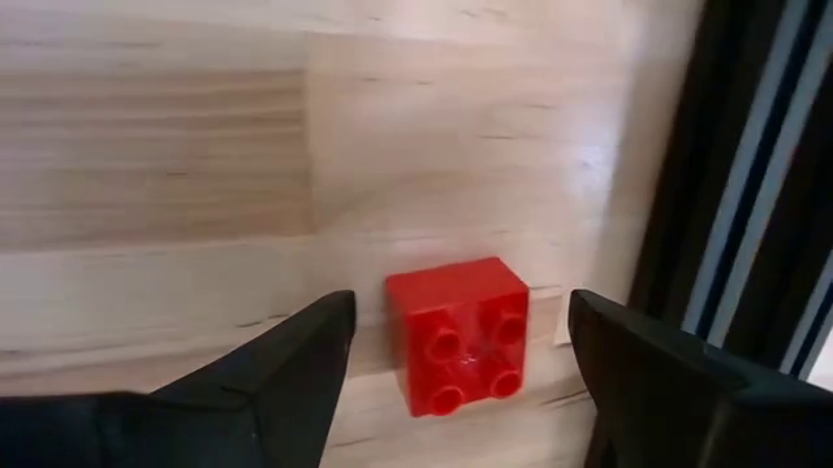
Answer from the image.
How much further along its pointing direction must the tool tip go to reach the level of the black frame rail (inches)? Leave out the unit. 0.8
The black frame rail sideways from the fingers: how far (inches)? 3.1 to the right
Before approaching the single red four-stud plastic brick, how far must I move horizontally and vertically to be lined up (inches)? 0.1 to the left; 0.0 down
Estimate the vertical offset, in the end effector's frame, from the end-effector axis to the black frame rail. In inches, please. 1.0 up
